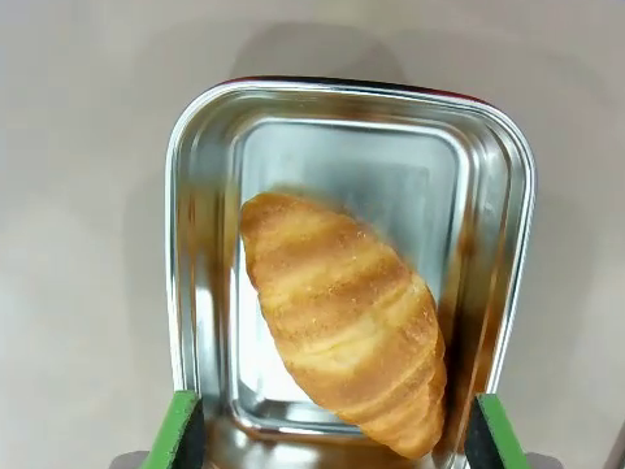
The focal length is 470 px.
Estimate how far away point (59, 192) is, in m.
0.208
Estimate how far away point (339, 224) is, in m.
0.184
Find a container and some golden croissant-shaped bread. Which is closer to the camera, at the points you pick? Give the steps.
Container: pixel (430, 165), depth ≈ 19.9 cm
Golden croissant-shaped bread: pixel (348, 312), depth ≈ 17.6 cm
Depths: 17.6 < 19.9
Closer to the camera: golden croissant-shaped bread
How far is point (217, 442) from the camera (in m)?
0.213
